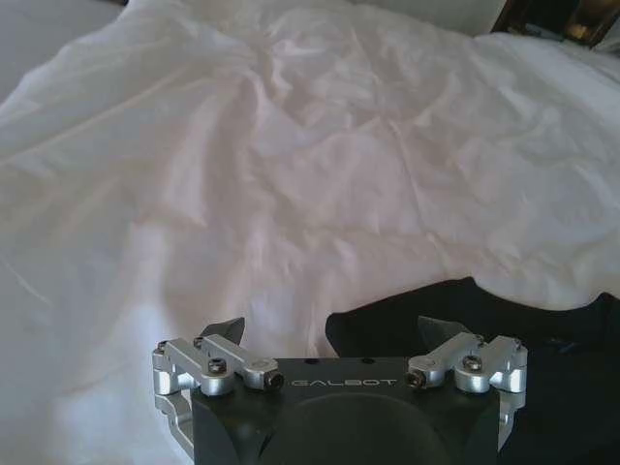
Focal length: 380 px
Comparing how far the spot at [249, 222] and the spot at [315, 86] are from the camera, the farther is the spot at [315, 86].
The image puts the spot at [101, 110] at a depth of 413 mm.
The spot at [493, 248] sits 434 mm from the camera.
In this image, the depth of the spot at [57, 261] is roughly 269 mm.
